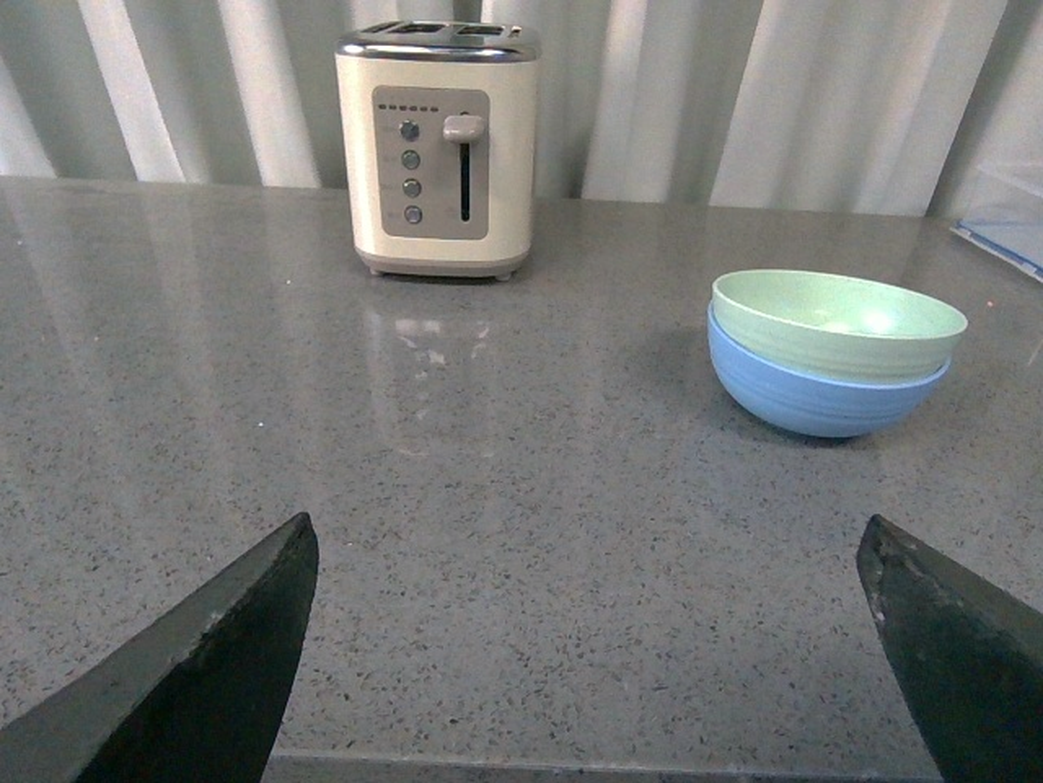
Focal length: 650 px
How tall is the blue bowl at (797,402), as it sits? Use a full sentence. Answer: As it sits, the blue bowl at (797,402) is 52 mm tall.
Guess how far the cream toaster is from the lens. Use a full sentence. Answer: The scene depth at the cream toaster is 468 mm.
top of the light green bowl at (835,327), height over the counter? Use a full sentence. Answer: The top of the light green bowl at (835,327) is 84 mm above the counter.
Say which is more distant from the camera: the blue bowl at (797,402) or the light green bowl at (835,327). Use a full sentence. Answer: Between the blue bowl at (797,402) and the light green bowl at (835,327), the one lying at greater depth is the light green bowl.
